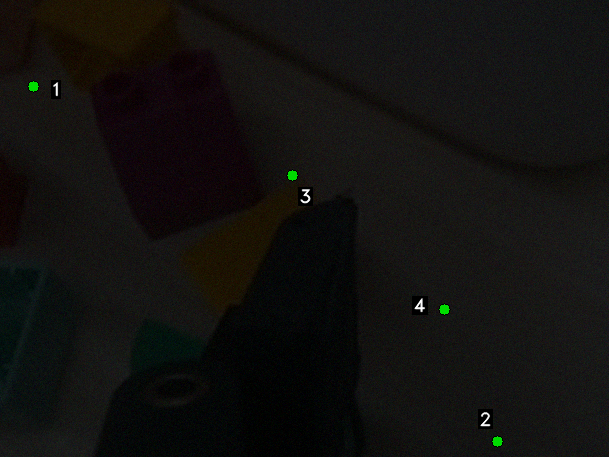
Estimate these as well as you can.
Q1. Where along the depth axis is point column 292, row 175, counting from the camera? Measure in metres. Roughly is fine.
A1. 0.21 m.

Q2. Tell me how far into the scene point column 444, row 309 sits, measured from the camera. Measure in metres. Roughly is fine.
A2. 0.19 m.

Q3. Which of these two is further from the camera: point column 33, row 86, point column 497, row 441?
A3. Point column 33, row 86.

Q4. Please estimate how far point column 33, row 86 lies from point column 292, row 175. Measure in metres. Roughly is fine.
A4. 0.08 m.

